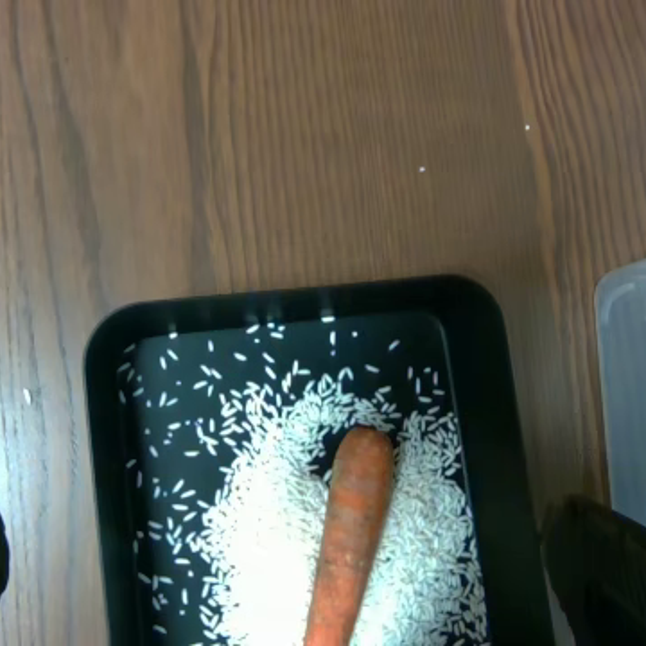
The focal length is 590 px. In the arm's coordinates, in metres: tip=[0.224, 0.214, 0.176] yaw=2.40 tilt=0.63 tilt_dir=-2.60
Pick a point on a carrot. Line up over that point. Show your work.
Carrot: pixel (365, 456)
Spot straight below the gripper: (189, 450)
Gap right in the picture ≈ 0.077 m
Gap up in the picture ≈ -0.001 m
Picture right, in the arm's axes = (cos(yaw), sin(yaw)) = (cos(2.40), sin(2.40)) = (-0.737, 0.675)
Picture up, in the arm's axes = (-sin(yaw), cos(yaw)) = (-0.675, -0.737)
Move = gap right · picture right + gap up · picture up = 0.077 · (-0.737, 0.675) + (-0.001) · (-0.675, -0.737) = (-0.056, 0.053) m
Target = tip + move = (0.224, 0.214) + (-0.056, 0.053) = (0.168, 0.267) m
Distance to move = √((-0.056)² + 0.053²) = 0.077 m
Already lined up (within 0.02 m)? 0.077 ≥ 0.02, so no
